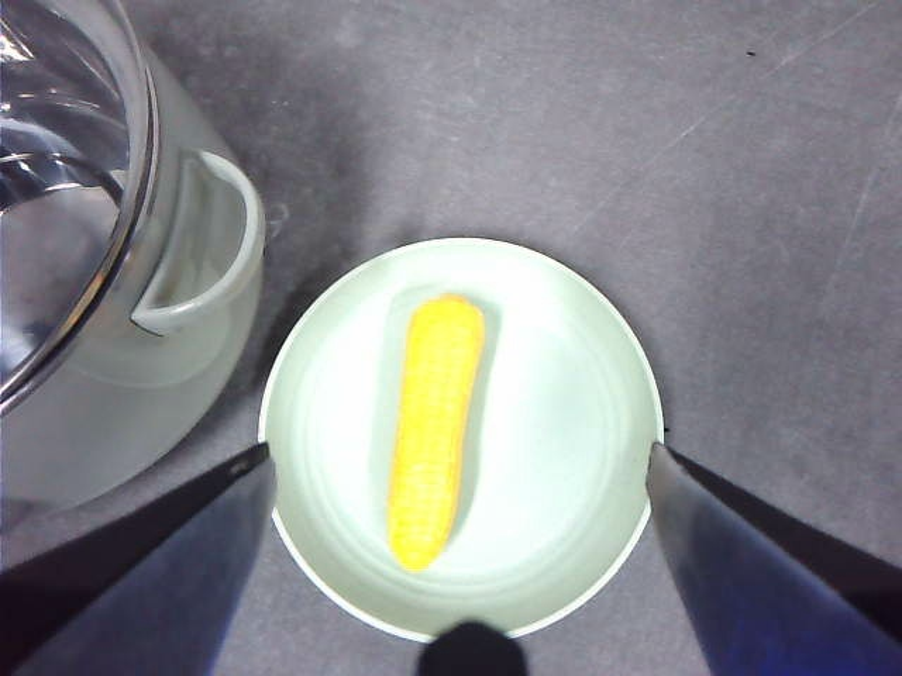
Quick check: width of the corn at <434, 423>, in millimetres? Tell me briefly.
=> The estimated width of the corn at <434, 423> is 34 mm.
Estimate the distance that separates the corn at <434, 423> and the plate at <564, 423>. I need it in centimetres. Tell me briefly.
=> Straight-line distance, the corn at <434, 423> to the plate at <564, 423>: 7.5 cm.
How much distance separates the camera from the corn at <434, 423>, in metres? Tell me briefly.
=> The depth of the corn at <434, 423> is 0.304 m.
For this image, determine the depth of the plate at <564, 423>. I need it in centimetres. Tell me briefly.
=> Relative to the camera, the plate at <564, 423> sits at a depth of 33.7 cm.
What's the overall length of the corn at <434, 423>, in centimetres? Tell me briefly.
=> The length of the corn at <434, 423> is about 13.4 cm.
